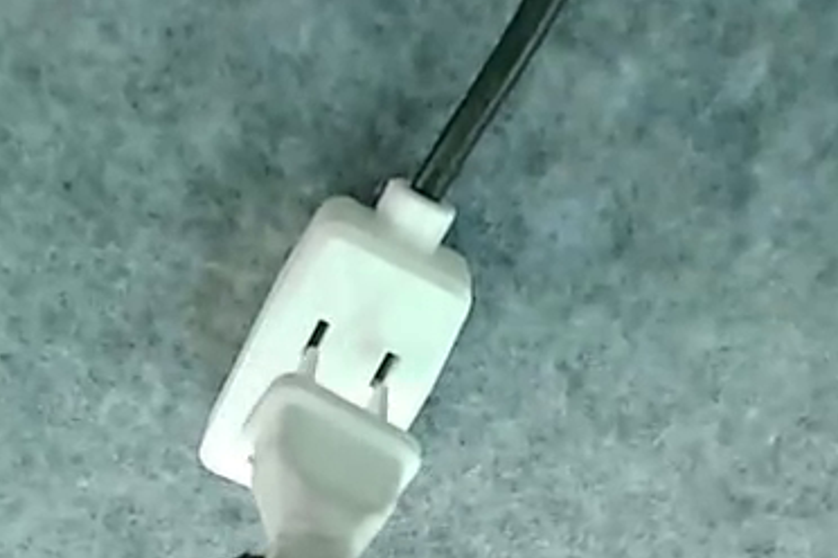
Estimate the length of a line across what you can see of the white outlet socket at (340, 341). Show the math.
True size ≈ 2.9 cm
Opposite edges: (265, 304), (430, 386)
Apparent size = √((430 − 265)² + (386 − 304)²) = 184 px
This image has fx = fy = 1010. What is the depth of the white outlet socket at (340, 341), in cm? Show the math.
Distance = focal length × true size ÷ apparent size = 1010 × 2.9 ÷ 184 = 15.9 cm
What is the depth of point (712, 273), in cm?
17.3
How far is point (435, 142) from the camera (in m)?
0.16
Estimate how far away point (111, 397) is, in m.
0.19
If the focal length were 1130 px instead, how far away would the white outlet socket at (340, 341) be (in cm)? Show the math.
Distance = focal length × true size ÷ apparent size = 1130 × 2.9 ÷ 184 = 17.8 cm
